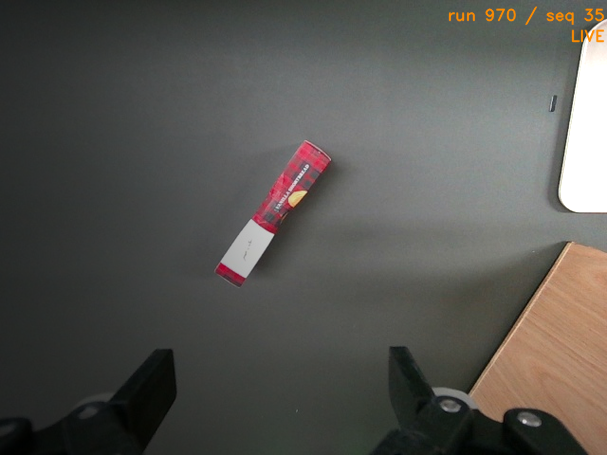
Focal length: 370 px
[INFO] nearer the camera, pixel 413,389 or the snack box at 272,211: pixel 413,389
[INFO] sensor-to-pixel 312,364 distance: 62.1 cm
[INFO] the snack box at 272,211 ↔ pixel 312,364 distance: 29.5 cm
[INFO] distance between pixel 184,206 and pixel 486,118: 45.6 cm
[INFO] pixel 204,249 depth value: 56.6 cm
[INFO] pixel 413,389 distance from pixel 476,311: 55.8 cm
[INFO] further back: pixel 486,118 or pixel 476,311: pixel 476,311
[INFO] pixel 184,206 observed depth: 54.8 cm
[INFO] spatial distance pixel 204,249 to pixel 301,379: 27.7 cm
